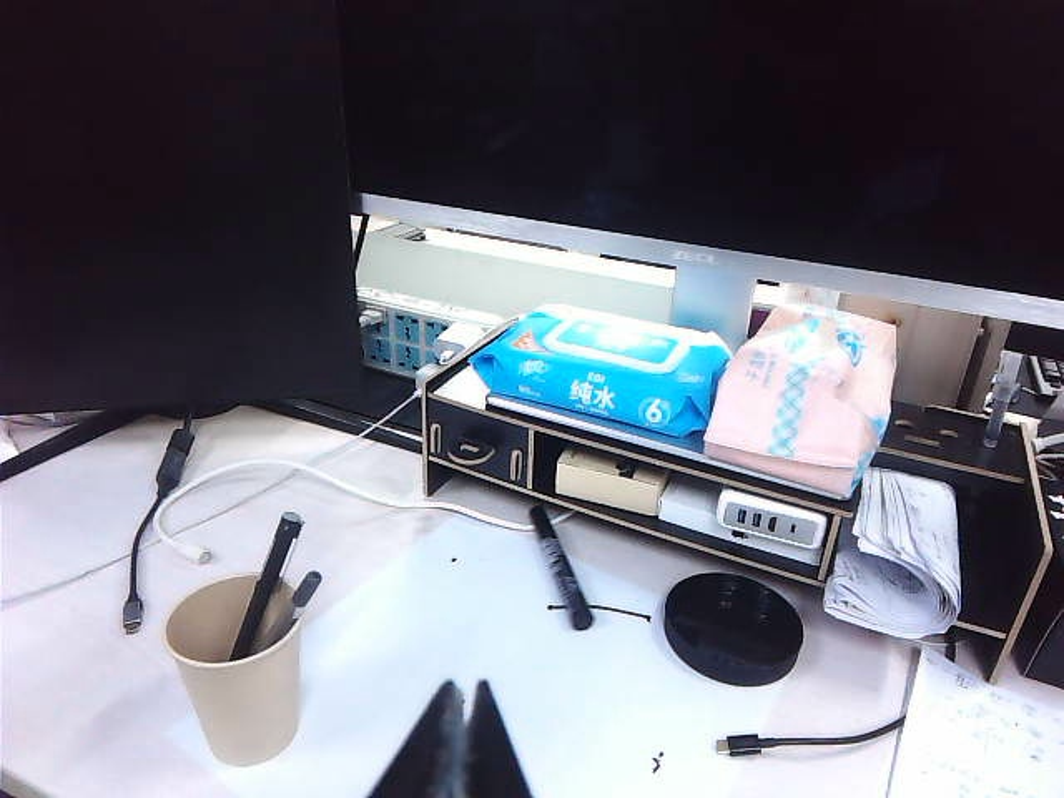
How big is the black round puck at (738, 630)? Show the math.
Real size ≈ 9.7 cm
Edges: (666, 606), (798, 651)
Size in the image = √((798 - 666)² + (651 - 606)²) = 139 px
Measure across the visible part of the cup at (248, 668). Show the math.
Real size ≈ 10.9 cm
Edges: (212, 583), (282, 750)
Size in the image = √((282 - 212)² + (750 - 583)²) = 181 px
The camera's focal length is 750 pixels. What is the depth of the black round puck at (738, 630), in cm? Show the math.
Distance from the camera = focal length × real size / size in the image = 750 × 9.7 / 139 = 52.3 cm
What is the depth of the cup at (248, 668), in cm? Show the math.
Distance from the camera = focal length × real size / size in the image = 750 × 10.9 / 181 = 45.2 cm
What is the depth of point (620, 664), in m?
0.54
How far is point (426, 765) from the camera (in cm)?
8.0
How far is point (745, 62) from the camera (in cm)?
52.8
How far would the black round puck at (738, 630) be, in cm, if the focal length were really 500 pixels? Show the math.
Distance from the camera = focal length × real size / size in the image = 500 × 9.7 / 139 = 34.9 cm
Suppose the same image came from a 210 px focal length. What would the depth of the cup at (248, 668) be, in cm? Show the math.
Distance from the camera = focal length × real size / size in the image = 210 × 10.9 / 181 = 12.6 cm
